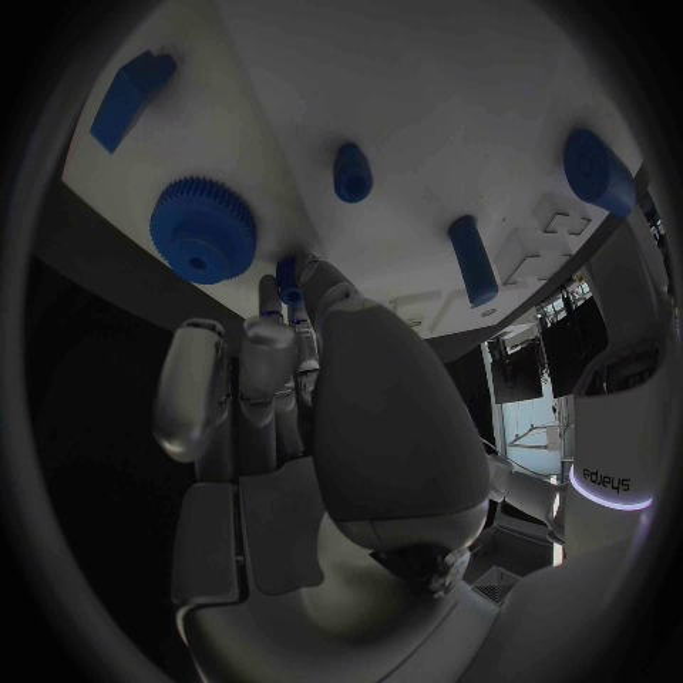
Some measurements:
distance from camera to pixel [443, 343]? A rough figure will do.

39 centimeters

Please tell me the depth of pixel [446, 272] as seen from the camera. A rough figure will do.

15 centimeters

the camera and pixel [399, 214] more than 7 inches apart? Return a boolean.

false

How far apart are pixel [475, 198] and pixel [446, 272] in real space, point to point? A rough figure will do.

9 centimeters

